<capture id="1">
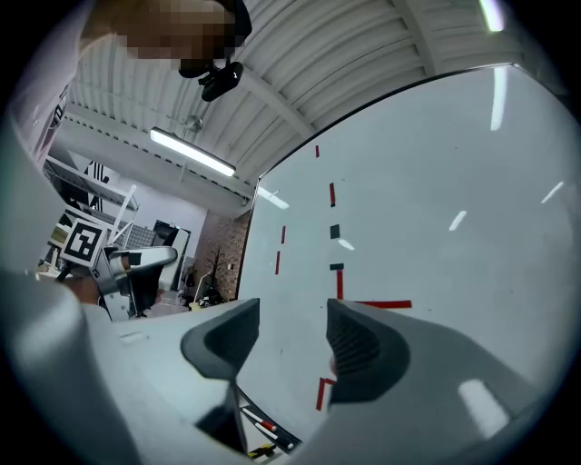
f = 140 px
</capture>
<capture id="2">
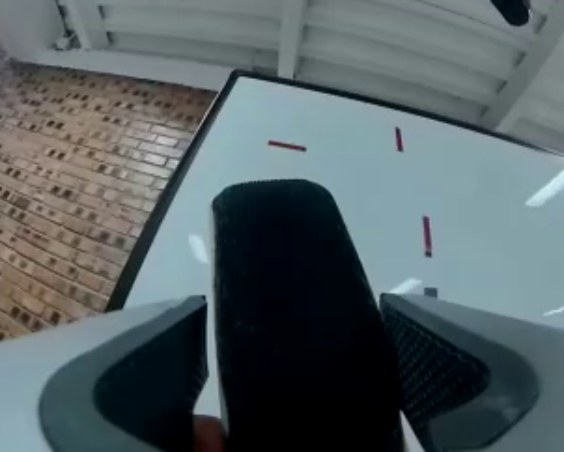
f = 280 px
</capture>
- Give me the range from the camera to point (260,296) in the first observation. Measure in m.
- 0.36 metres
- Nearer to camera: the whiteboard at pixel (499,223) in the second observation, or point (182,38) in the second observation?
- the whiteboard at pixel (499,223) in the second observation
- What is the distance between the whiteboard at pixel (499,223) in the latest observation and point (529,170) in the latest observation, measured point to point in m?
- 0.20 metres
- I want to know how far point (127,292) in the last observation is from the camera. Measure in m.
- 0.32 metres
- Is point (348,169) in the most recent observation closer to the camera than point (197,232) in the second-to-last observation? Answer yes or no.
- yes
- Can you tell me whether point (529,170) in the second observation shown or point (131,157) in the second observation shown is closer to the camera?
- point (529,170) in the second observation shown
